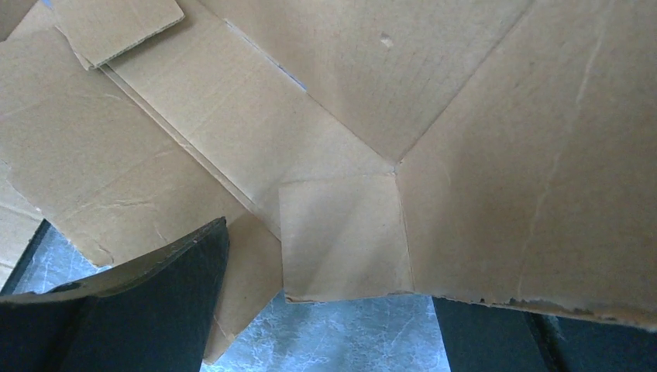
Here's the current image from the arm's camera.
Query: How far is the spot at pixel <166, 269> from me, looking through this camera, in cm? A rough figure will do.
Result: Looks like 9cm.
Query: Checking: how far is the spot at pixel <400, 192> from my camera right now, in cm? A rough figure will do.
Result: It's roughly 16cm from the lens.
Query: Can you tell how far the spot at pixel <287, 282> is from the camera, in cm? A rough figure will do.
Result: Roughly 15cm.
Query: how far away is the spot at pixel <170, 230> from the camera in this shot
I need it in cm. A rough figure will do.
Result: Approximately 15cm.
Query: Any idea how far the spot at pixel <263, 170> is from the spot at pixel <87, 232>, in cm? A rough figure will do.
Result: It's about 8cm.
Query: Straight-line distance, the spot at pixel <166, 269> to the spot at pixel <287, 282>, in cm? A rough figure will do.
Result: Around 7cm.
